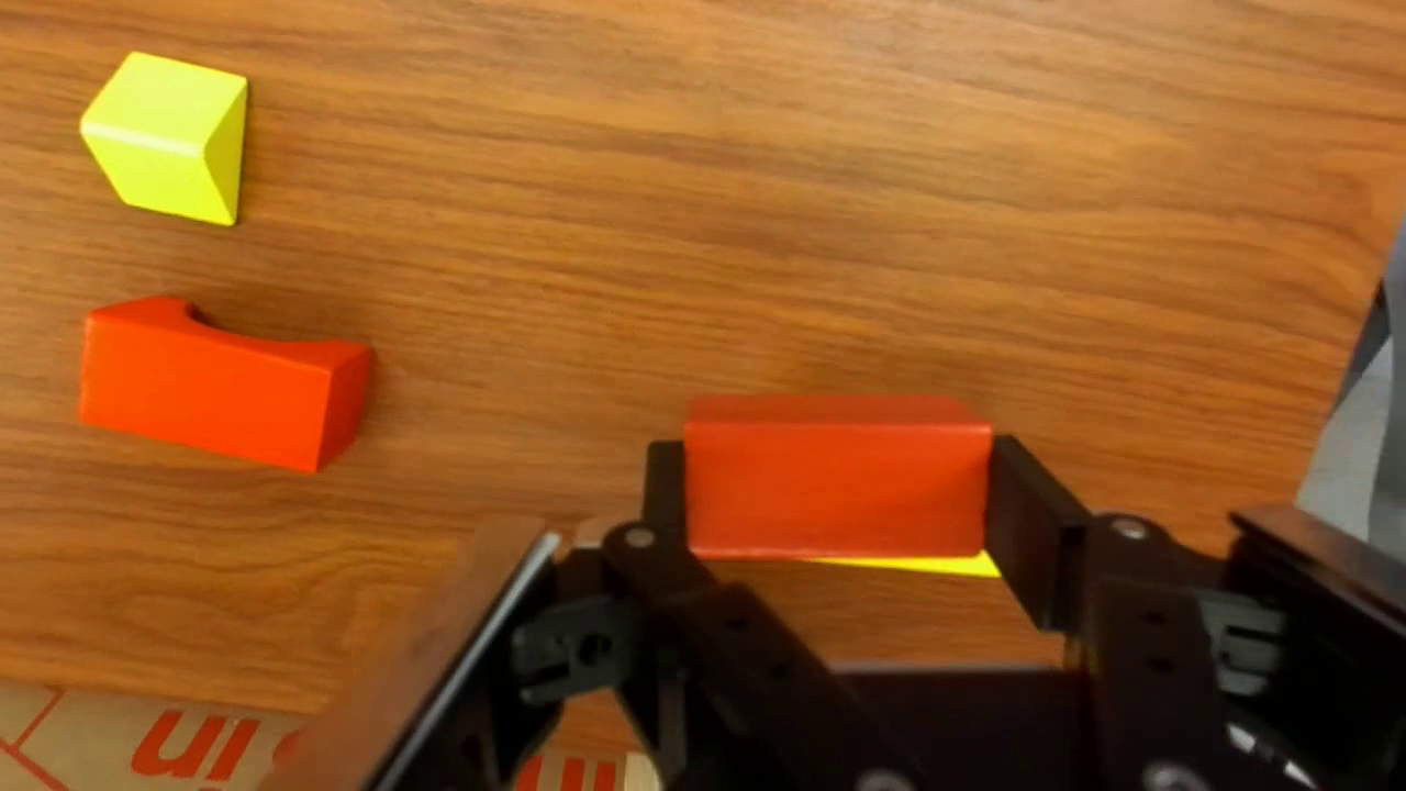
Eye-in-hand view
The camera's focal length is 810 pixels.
1. Estimate the orange block at (256, 399)'s real width, not how big it looks in the image. Reply in plain English.
3.1 cm
